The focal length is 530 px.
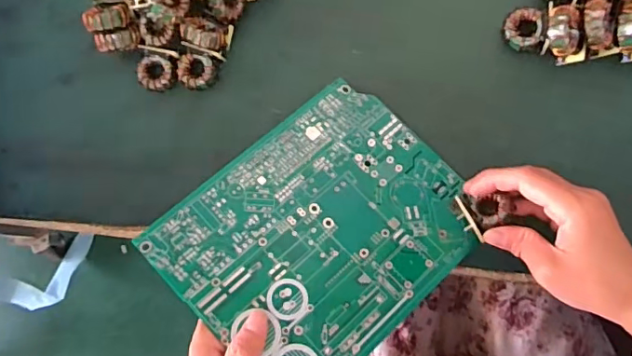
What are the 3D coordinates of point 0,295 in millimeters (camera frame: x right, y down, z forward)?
(-582, 218, 961)

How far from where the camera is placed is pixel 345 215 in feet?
1.340

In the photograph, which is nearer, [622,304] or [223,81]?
[622,304]

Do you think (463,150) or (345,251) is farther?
(463,150)

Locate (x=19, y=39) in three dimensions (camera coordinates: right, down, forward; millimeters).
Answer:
(-277, -128, 500)

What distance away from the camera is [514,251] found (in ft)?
1.239

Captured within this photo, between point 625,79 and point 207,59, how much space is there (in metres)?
0.347

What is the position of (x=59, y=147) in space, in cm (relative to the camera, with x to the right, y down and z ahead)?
(-23.4, -2.7, 48.3)

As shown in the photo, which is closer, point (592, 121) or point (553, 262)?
point (553, 262)

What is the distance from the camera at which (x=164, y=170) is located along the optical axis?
47.4 centimetres

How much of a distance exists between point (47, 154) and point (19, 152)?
0.024m

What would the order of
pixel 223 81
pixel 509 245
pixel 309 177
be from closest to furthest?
pixel 509 245 → pixel 309 177 → pixel 223 81

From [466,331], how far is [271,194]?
0.966 ft

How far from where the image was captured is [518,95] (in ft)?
1.451

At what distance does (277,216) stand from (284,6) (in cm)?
19.3

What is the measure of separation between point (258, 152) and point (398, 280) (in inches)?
5.86

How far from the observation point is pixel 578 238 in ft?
1.118

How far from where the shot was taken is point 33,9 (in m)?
0.505

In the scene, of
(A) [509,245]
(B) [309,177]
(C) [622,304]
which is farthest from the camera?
(B) [309,177]

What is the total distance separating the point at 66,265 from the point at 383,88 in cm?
94.7

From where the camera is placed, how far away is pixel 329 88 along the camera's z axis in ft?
1.484

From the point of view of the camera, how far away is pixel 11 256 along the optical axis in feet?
3.511

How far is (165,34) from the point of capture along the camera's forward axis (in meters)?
0.456
